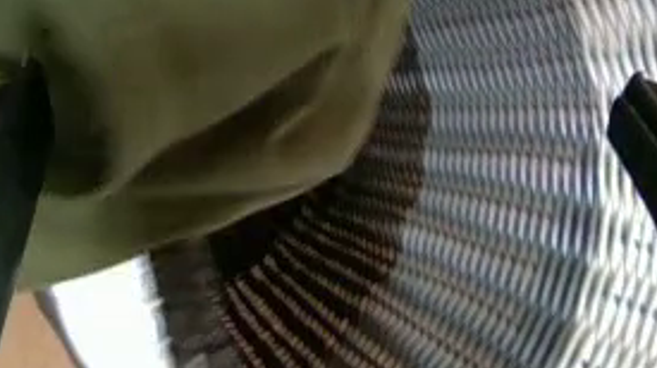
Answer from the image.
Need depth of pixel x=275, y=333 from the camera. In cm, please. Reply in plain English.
Maybe 63.5 cm.
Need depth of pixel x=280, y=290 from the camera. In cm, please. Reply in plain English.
Maybe 66.1 cm.
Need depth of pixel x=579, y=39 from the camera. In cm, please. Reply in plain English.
Maybe 42.4 cm.
